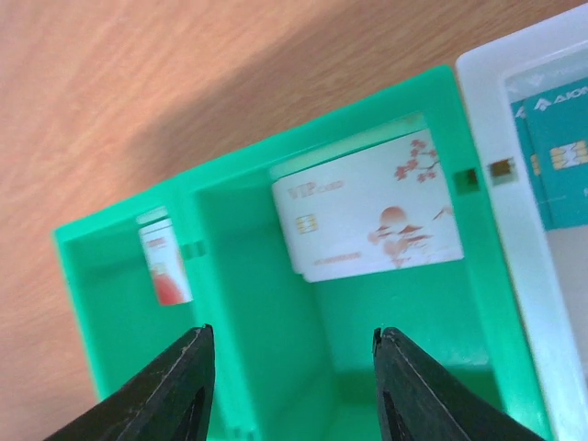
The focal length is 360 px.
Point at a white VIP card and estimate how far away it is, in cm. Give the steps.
Pixel: (370, 210)
Edge pixels: (350, 154), (381, 270)
Span in the image = sqrt((381 - 350)^2 + (270 - 154)^2) = 120 px
Physical span ≈ 5.8 cm
Depth = focal length * physical span / span in the image = 360 * 5.8 / 120 = 17.4 cm
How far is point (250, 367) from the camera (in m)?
0.163
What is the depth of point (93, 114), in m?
0.315
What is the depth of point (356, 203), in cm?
17.7
